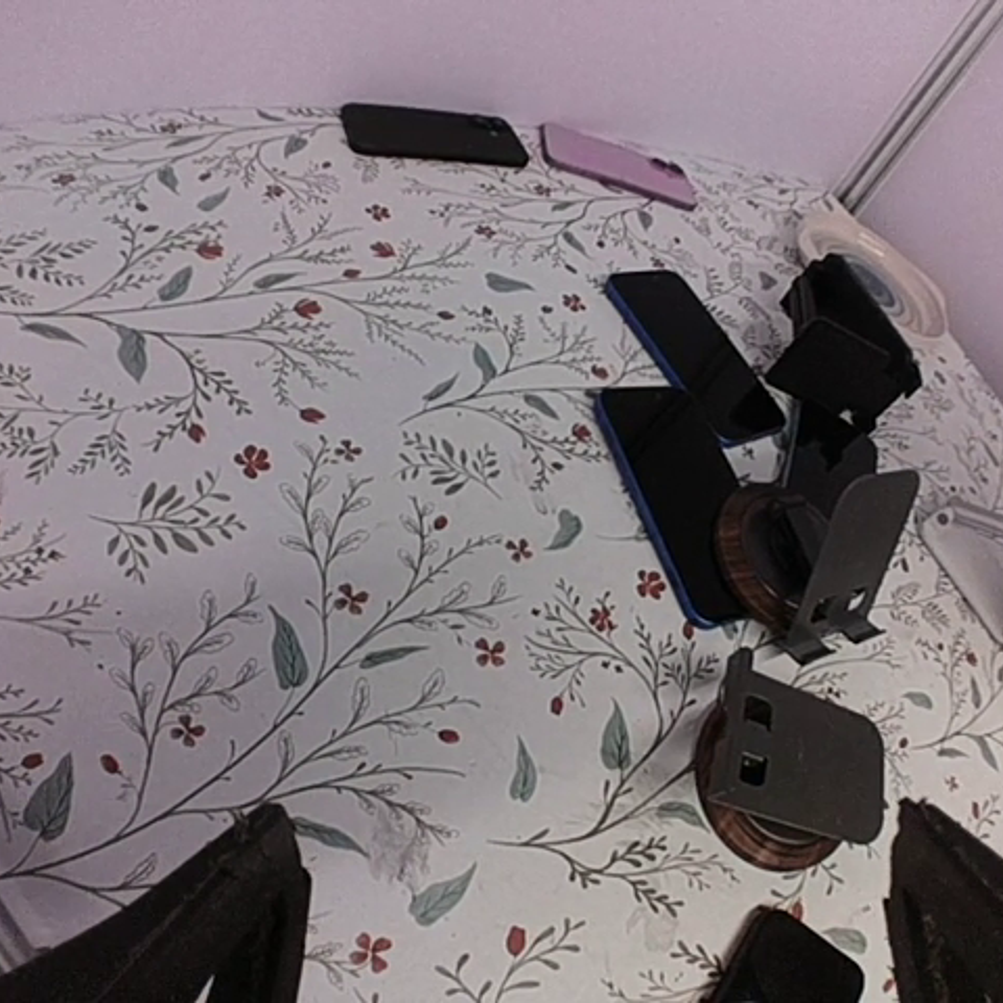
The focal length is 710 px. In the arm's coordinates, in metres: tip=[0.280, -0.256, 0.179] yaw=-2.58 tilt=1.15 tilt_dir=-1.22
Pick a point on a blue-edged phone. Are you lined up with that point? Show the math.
Blue-edged phone: at (675, 471)
Going straight down, the gripper lands at: (392, 906)
Offset right in the image ≈ 0.122 m
Offset up in the image ≈ 0.229 m
Image right, in the arm's axes = (cos(yaw), sin(yaw)) = (cos(-2.58), sin(-2.58)) = (-0.846, -0.533)
Image up, in the arm's axes = (-sin(yaw), cos(yaw)) = (0.533, -0.846)
Move = offset right × image right + offset up × image up = 0.122 × (-0.846, -0.533) + 0.229 × (0.533, -0.846) = (0.019, -0.259) m
Target = tip + move = (0.280, -0.256) + (0.019, -0.259) = (0.299, -0.515) m
Length of the move = √(0.019² + (-0.259)²) = 0.260 m
Lined up (within 0.02 m)? 0.260 ≥ 0.02, so no
